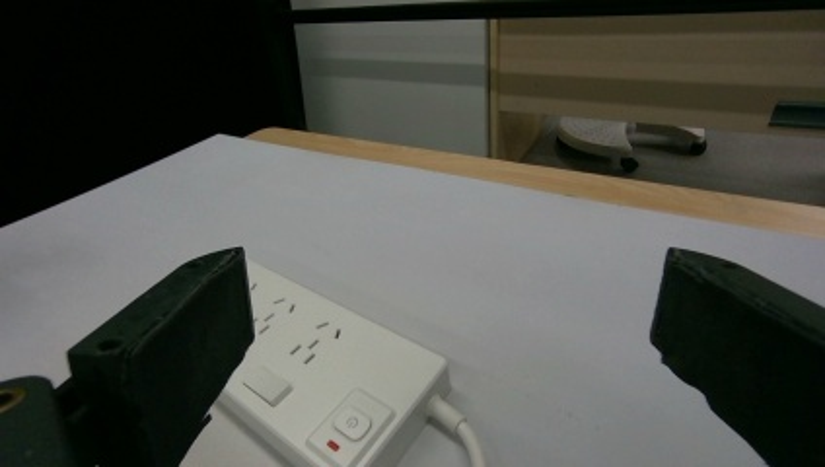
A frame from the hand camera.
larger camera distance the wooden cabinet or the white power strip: The wooden cabinet.
